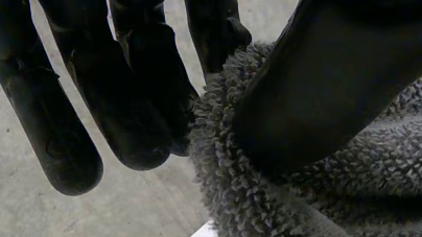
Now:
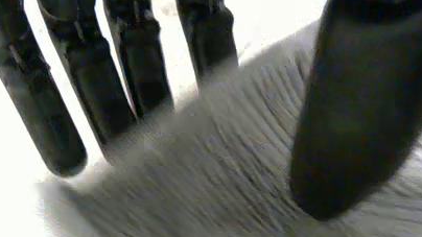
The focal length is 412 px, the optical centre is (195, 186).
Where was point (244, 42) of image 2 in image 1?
hidden
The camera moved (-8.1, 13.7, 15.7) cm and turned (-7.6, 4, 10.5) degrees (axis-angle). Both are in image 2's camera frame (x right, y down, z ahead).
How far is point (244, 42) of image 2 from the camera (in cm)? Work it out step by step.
In image 1: hidden, so can't triangulate
Estimated depth ~ 59.2 cm
